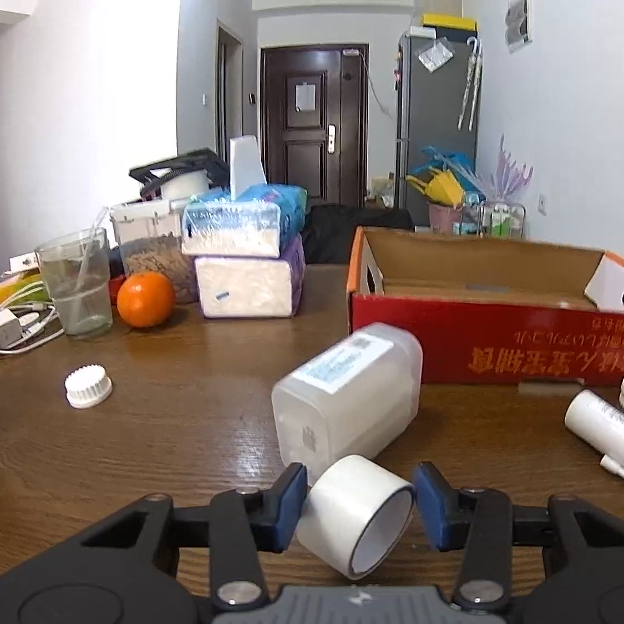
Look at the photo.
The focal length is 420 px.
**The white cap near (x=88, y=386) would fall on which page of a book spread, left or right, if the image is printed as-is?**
left

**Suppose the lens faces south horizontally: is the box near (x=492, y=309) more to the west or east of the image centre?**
west

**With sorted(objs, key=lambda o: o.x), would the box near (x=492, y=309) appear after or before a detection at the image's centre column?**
after

